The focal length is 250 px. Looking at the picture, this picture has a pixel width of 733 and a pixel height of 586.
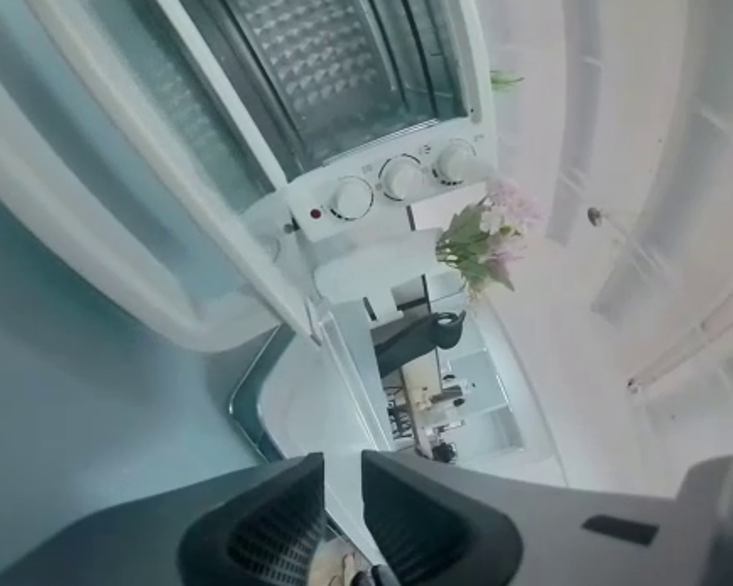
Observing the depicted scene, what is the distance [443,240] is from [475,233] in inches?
1.97

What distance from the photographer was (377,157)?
26.1 cm

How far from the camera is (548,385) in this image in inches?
103.82

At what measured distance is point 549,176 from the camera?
305.6cm

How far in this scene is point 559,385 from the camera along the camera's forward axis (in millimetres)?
2579

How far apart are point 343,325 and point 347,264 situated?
0.436 feet

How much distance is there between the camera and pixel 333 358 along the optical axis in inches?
12.91

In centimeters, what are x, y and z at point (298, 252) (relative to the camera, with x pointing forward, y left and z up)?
(33.6, 9.1, 5.6)

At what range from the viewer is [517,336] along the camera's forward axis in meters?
3.120

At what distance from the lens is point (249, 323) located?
97 millimetres

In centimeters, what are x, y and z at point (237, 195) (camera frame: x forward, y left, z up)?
(23.2, 12.7, 10.2)

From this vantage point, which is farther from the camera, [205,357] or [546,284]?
[546,284]

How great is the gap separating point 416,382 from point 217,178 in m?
1.847

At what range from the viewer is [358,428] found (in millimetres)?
330

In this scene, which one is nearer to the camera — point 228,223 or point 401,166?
point 228,223

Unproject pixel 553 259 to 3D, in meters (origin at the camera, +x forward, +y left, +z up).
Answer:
(3.497, -2.825, 0.567)

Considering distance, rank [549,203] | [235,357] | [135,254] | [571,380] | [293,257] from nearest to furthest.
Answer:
[135,254], [235,357], [293,257], [571,380], [549,203]

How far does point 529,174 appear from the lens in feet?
11.207

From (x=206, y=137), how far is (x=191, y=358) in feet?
0.674

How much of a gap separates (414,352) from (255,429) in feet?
4.114

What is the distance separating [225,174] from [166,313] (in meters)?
0.194

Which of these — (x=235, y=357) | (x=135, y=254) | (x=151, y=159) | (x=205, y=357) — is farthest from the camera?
(x=235, y=357)

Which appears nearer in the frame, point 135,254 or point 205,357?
point 135,254
